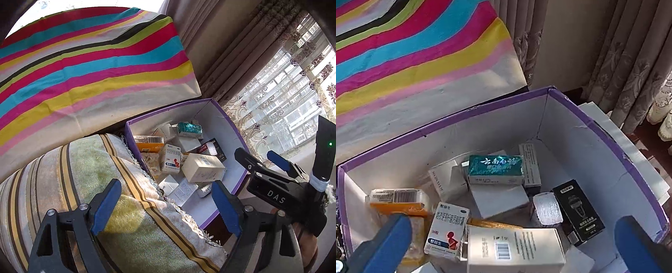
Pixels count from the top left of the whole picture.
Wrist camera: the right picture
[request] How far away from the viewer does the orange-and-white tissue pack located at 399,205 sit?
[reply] About 27.2 cm from the camera.
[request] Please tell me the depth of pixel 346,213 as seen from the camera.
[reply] Close to 20.9 cm.
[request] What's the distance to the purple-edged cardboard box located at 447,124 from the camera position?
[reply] It's 28.7 cm away.
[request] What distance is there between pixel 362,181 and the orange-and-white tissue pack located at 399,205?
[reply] ~5.6 cm
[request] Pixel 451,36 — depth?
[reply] Maybe 40.1 cm.
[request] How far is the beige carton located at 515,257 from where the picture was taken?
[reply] About 21.2 cm from the camera.
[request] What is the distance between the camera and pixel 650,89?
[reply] Roughly 79.2 cm from the viewpoint.
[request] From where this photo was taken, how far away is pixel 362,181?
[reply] Pixel 362,181 sits about 26.5 cm away.
